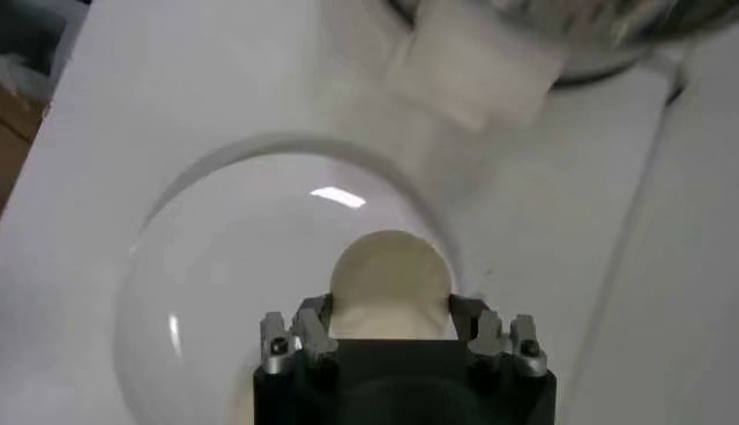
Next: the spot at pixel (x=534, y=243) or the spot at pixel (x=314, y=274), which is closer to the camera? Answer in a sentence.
From the camera's viewpoint, the closer of the spot at pixel (x=534, y=243) and the spot at pixel (x=314, y=274) is the spot at pixel (x=314, y=274).

